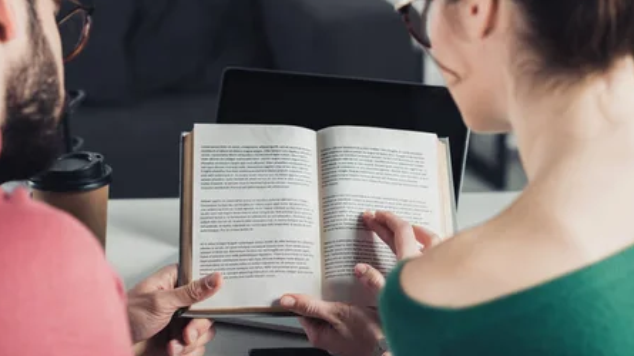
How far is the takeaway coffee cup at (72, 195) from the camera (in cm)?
120.3
